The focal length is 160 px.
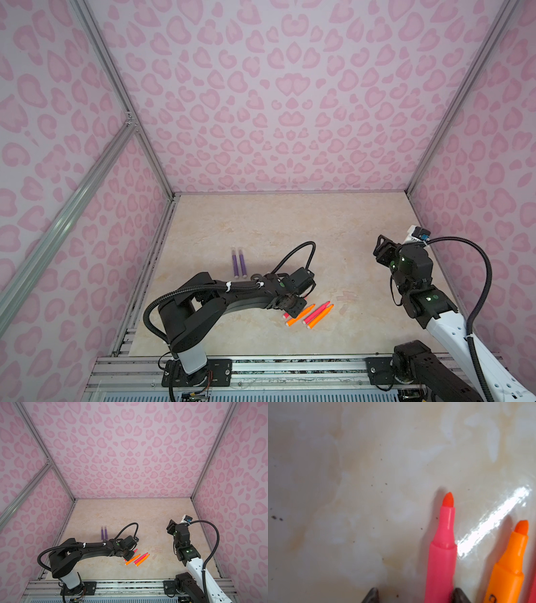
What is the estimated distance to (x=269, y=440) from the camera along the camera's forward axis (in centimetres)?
9.5

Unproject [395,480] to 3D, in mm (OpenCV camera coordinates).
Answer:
(-4, -11, 92)

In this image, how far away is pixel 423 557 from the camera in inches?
3.72

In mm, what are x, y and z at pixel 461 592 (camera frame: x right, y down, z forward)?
(32, 45, 84)

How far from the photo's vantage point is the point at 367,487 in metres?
0.093

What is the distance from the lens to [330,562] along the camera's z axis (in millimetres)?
99

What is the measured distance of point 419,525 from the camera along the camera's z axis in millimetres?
93

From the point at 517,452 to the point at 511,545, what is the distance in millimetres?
48

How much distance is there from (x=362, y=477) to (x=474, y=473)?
0.205ft

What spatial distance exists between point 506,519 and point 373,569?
0.082 metres

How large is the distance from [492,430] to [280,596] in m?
0.153

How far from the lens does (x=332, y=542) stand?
0.098m

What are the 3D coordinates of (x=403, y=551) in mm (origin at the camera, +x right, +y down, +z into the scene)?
(1, 27, 95)

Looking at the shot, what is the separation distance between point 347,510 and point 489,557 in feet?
0.285

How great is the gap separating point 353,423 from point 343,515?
0.048 metres

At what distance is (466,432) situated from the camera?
8.6 cm

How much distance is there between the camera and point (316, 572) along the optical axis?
3.96 inches

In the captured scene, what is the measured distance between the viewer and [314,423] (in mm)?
93
